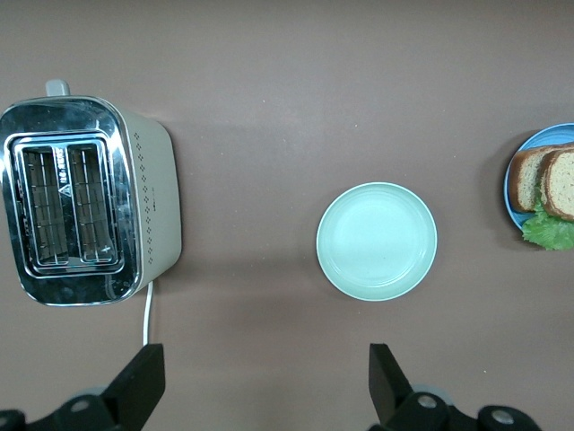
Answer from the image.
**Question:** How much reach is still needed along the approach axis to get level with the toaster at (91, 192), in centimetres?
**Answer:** 27.7

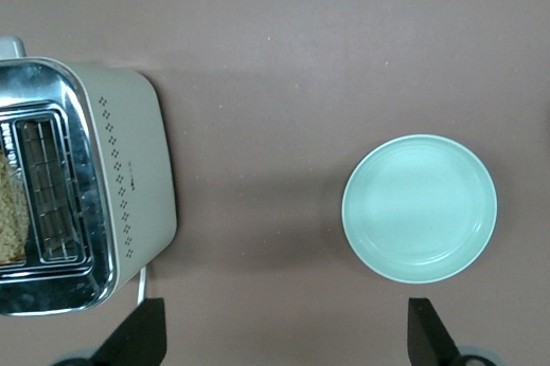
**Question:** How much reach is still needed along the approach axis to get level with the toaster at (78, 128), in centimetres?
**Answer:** 21.6

